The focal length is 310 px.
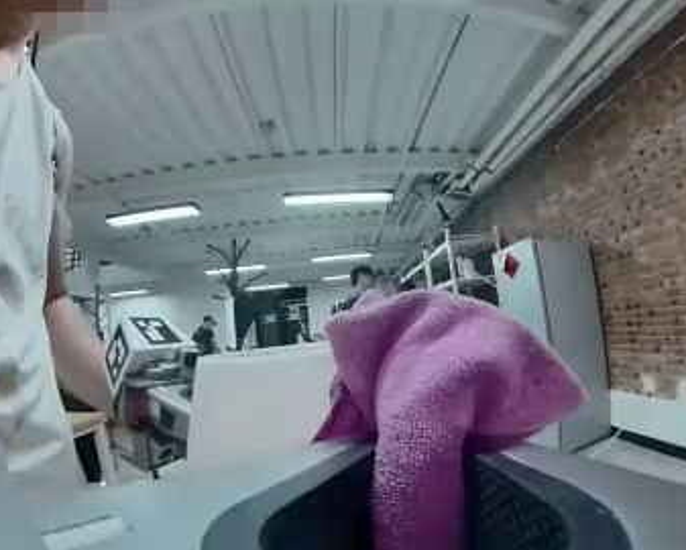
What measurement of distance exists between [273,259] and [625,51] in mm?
4934

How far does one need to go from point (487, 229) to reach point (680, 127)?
249.6cm

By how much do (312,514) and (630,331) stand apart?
2281 millimetres

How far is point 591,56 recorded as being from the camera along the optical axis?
1.209 meters

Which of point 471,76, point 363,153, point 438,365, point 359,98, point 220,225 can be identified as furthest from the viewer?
point 220,225

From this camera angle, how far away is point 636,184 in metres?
1.288

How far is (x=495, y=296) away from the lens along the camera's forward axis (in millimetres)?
3174

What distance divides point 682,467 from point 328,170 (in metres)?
3.697

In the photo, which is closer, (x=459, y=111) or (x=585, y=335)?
(x=585, y=335)

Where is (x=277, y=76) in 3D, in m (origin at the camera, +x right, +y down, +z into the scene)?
(-0.527, -1.432, 2.079)

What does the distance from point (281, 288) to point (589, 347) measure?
4655mm

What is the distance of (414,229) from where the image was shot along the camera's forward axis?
459.5cm

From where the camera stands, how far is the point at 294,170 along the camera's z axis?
10.345 ft

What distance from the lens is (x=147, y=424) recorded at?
28.8 centimetres

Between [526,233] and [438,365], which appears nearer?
[438,365]

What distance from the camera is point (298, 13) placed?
5.102ft

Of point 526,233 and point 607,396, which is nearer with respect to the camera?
point 607,396

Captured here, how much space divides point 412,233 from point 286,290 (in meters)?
2.376

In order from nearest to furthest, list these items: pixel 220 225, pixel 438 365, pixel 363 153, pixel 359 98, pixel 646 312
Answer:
pixel 438 365 → pixel 646 312 → pixel 359 98 → pixel 363 153 → pixel 220 225

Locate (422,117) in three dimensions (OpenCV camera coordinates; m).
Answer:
(0.665, -1.439, 2.546)

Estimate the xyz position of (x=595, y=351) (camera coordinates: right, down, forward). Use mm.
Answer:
(1674, 525, 1586)

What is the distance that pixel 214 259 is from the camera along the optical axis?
17.182 feet

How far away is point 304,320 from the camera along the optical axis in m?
5.537
